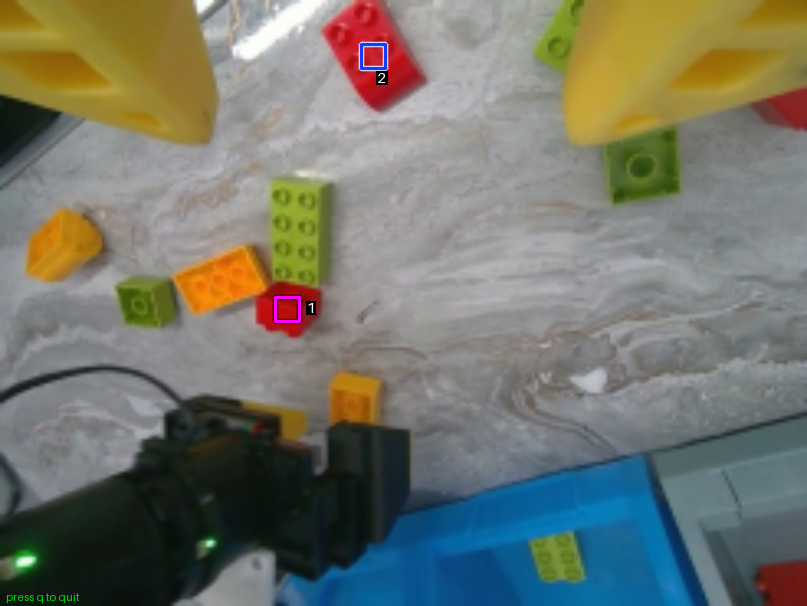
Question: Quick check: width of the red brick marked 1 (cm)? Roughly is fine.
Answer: 4cm

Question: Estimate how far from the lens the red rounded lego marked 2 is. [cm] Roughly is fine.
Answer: 25cm

